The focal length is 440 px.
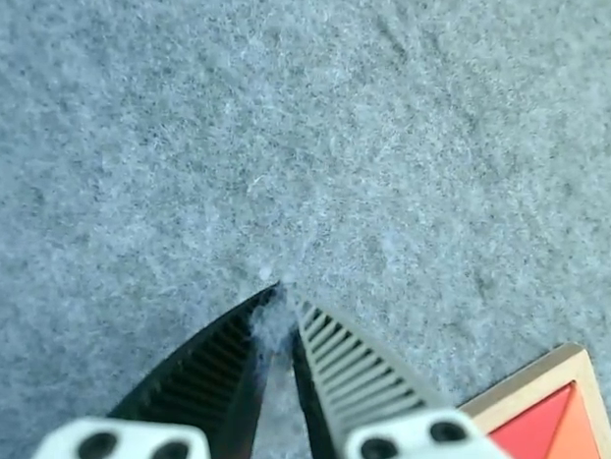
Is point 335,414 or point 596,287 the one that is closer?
point 335,414

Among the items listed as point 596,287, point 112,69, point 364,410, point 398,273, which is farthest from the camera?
point 596,287

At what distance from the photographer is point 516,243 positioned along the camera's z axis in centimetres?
17.4

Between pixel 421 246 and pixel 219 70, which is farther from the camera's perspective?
pixel 421 246

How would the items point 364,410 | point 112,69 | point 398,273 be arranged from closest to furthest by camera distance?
point 364,410 < point 112,69 < point 398,273

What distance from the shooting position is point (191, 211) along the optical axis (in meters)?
0.143

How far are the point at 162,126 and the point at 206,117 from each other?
1.4 centimetres

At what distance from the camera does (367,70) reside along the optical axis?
0.503 feet

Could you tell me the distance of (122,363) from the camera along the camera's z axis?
141 mm

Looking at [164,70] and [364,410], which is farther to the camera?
[164,70]

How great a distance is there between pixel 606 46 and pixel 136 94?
0.179m

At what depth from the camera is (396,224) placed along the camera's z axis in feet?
0.526

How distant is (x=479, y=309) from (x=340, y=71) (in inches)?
4.06

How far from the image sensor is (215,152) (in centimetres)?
14.3

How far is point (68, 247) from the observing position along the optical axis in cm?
13.5

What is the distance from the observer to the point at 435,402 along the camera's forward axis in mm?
81

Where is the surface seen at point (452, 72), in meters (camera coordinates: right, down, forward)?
(0.053, -0.057, 0.161)

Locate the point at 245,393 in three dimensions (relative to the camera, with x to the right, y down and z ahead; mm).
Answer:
(-13, 35, 96)

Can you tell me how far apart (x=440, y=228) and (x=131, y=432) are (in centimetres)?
12.6

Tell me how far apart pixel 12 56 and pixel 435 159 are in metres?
0.139

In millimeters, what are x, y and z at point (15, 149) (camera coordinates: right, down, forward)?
(-85, -23, 130)

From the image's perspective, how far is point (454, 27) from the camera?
159 millimetres

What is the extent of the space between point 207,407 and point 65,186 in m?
0.085
